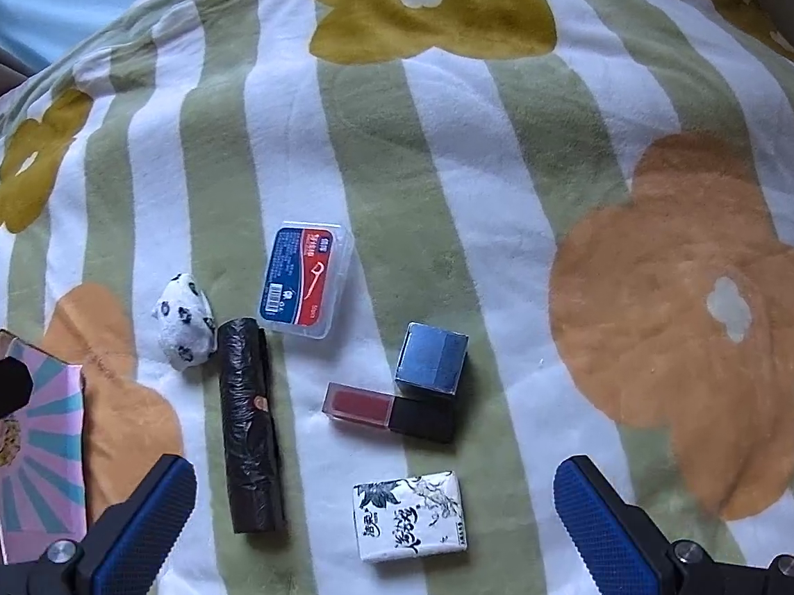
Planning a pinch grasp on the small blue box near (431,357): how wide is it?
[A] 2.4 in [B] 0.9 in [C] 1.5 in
C
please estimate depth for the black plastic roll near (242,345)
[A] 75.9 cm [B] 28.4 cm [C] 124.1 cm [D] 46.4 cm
B
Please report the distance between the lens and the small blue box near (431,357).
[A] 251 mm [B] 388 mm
A
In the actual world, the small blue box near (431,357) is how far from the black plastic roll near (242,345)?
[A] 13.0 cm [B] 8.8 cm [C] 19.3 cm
A
